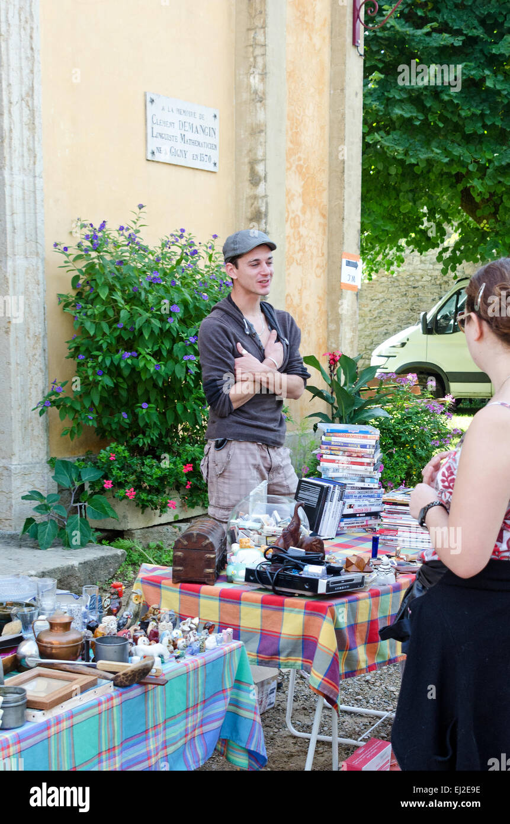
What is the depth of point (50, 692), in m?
1.921
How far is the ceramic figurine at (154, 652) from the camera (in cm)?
222.7
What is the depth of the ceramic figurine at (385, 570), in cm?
279.7
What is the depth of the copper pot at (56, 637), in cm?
213.3
